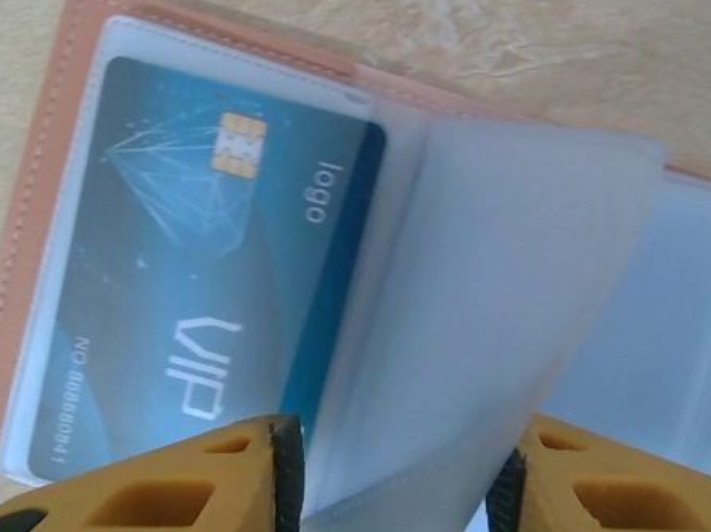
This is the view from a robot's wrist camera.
> Which direction and how far sideways to align the fingertips with the pocketed credit card at (x=226, y=201) in cm? Round it.
Left 3 cm
> What forward advance puts the fingertips level with the pocketed credit card at (x=226, y=201) in cm? Round it.
4 cm
